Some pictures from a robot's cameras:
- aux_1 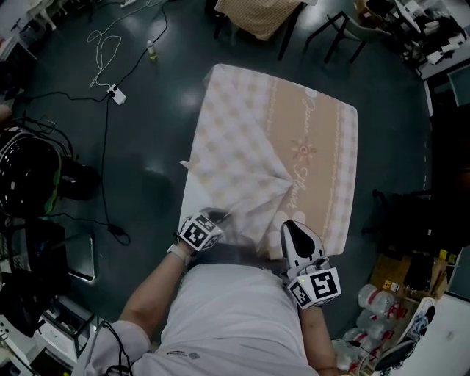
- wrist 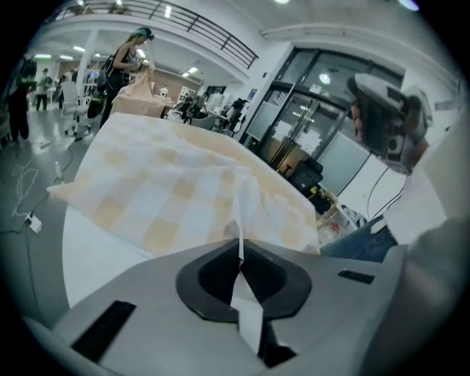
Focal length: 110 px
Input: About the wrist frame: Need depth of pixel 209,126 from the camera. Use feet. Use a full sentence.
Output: Looking through the camera, pixel 209,126 is about 5.5 ft away.
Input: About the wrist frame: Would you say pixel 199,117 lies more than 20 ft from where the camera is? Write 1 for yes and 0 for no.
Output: 0
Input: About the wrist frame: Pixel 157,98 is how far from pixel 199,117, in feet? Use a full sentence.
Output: Taking depth into account, pixel 199,117 and pixel 157,98 are 8.2 ft apart.
